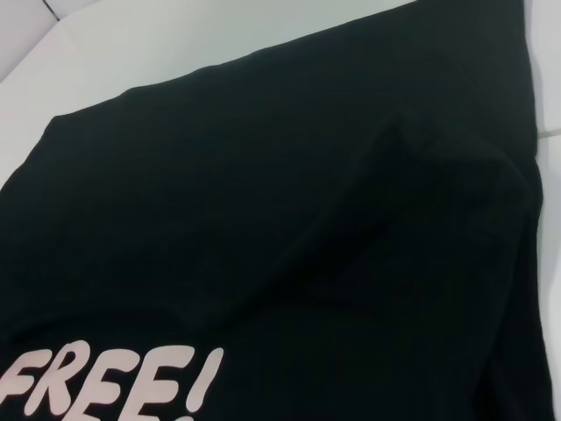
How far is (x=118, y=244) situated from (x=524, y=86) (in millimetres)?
311

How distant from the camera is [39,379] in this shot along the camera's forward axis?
0.350 metres

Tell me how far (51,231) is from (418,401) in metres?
0.371

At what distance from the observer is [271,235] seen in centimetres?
34.7

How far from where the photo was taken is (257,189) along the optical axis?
38.8 centimetres

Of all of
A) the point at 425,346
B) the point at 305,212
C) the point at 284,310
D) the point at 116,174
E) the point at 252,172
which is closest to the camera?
the point at 425,346

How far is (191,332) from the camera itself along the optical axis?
319 mm

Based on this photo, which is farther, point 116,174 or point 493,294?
point 116,174

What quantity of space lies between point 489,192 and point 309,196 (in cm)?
11.6

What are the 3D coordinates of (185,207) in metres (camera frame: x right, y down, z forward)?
(-0.078, -0.004, 0.413)

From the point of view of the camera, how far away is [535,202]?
0.277 metres

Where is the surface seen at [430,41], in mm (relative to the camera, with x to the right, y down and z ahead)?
(113, -133, 418)

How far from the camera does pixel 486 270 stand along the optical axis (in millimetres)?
259

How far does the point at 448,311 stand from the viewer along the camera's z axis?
25.4cm

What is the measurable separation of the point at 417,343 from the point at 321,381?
0.163ft

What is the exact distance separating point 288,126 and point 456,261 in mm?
200

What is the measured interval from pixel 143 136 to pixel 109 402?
0.961 ft

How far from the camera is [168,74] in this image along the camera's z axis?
0.617m

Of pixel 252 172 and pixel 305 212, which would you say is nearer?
pixel 305 212

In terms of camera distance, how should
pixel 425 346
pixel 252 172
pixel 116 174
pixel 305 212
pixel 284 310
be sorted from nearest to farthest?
1. pixel 425 346
2. pixel 284 310
3. pixel 305 212
4. pixel 252 172
5. pixel 116 174

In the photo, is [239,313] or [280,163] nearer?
[239,313]

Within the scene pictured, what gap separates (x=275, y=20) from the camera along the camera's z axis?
58.9 cm

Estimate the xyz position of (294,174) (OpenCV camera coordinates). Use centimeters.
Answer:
(0.7, -2.7, 38.1)
